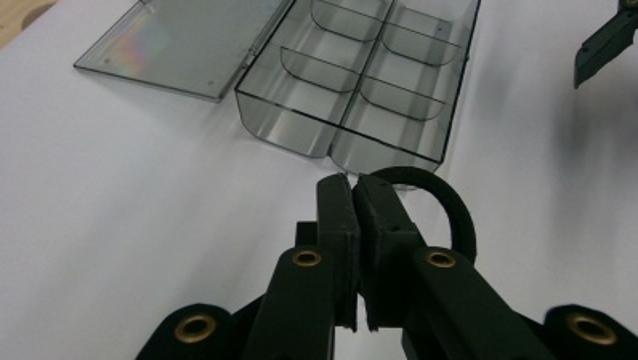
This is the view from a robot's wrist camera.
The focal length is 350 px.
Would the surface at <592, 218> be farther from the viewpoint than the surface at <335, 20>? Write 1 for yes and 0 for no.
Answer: 0
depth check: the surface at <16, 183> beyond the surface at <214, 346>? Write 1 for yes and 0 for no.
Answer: 1
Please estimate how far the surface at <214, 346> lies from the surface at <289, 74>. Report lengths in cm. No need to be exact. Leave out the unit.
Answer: 23
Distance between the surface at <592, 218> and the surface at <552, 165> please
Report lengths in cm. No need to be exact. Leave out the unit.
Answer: 4
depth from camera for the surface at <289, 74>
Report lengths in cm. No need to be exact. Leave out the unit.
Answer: 26
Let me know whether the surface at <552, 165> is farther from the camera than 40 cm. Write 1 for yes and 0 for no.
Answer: 0
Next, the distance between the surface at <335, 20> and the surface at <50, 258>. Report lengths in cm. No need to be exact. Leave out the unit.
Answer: 25
